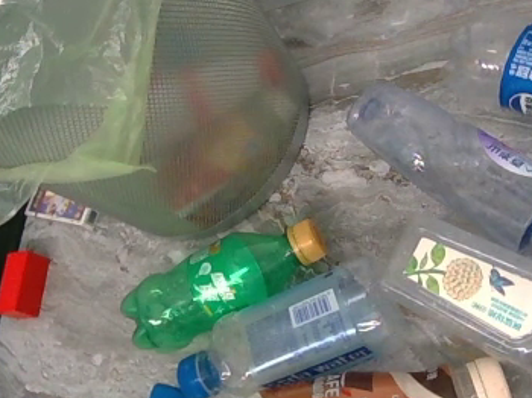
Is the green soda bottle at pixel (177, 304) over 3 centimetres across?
Yes
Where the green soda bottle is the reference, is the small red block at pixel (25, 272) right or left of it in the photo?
Left
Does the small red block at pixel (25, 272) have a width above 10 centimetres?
No
